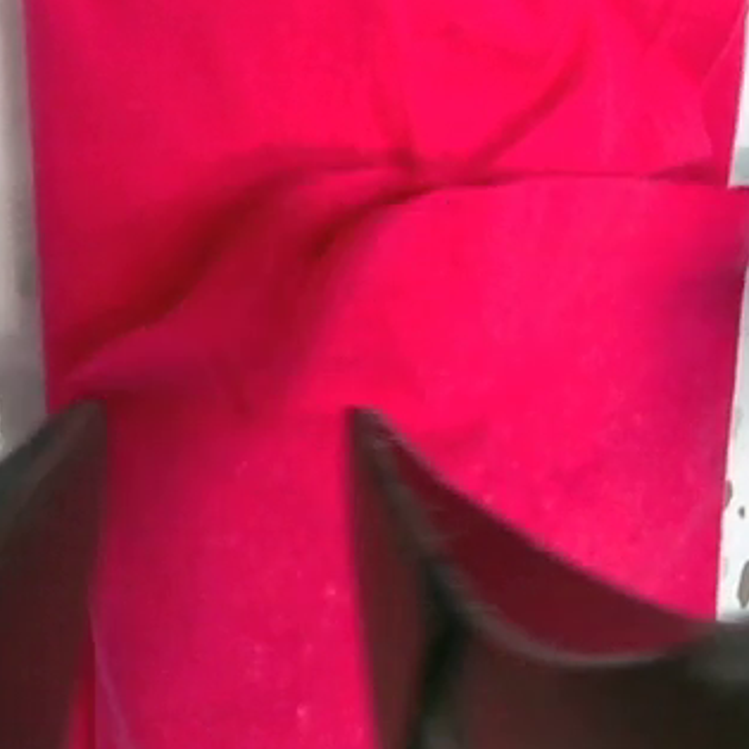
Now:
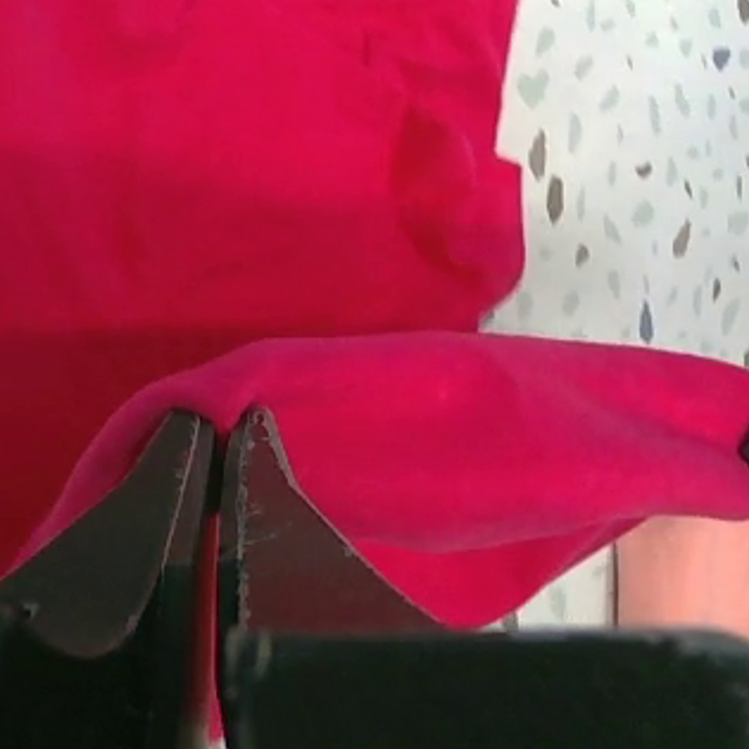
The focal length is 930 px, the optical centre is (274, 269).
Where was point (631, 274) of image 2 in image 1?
out of view
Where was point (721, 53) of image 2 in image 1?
out of view
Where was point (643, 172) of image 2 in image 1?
out of view
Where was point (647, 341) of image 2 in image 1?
out of view
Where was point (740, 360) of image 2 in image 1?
out of view
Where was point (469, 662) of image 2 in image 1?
on the gripper
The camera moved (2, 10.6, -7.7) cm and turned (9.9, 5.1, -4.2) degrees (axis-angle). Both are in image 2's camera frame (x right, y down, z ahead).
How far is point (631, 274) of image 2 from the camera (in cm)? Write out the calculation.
In image 1: out of view, so can't triangulate
Depth ≈ 45.6 cm
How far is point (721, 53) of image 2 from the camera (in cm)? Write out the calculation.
In image 1: out of view, so can't triangulate
Depth ≈ 49.8 cm
